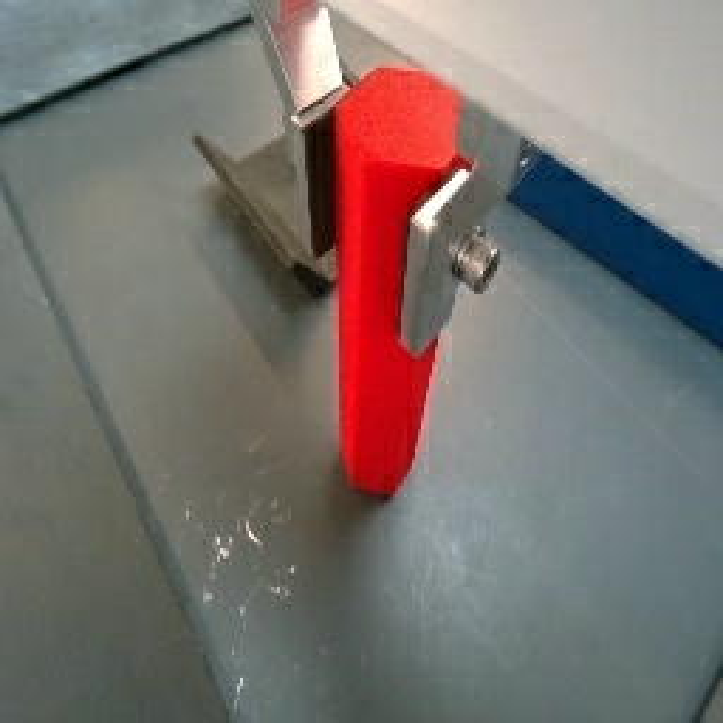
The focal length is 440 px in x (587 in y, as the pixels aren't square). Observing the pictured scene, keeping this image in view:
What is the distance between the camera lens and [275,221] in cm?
29.2

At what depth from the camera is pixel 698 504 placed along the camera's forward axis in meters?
0.24

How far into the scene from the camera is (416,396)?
0.19 meters

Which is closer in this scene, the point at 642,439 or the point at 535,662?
the point at 535,662

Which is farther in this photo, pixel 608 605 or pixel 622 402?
pixel 622 402

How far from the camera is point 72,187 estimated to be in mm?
334

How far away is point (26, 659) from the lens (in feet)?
0.49

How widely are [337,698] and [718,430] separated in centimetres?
24.5

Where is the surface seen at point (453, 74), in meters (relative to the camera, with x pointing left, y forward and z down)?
(-0.018, 0.078, -0.038)

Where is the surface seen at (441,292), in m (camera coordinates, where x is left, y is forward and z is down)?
(-0.025, 0.126, -0.015)

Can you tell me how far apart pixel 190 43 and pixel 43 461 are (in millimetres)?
351

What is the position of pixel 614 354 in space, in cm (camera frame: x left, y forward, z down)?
(-16.6, 27.9, -0.3)

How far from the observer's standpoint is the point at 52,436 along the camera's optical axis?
212 mm

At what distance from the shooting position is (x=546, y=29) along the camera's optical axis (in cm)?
6.4

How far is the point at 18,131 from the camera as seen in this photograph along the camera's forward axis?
362mm

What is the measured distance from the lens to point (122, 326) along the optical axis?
10.94 inches

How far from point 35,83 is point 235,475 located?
1.094 ft

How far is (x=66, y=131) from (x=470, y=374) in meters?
0.36

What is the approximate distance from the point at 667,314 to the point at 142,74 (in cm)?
45.6

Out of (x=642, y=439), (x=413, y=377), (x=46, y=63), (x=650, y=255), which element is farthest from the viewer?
(x=46, y=63)

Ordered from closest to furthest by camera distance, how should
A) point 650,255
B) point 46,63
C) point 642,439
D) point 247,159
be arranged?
point 642,439 < point 650,255 < point 247,159 < point 46,63

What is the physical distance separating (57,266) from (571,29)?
0.33 meters

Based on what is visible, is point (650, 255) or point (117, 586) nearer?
point (117, 586)
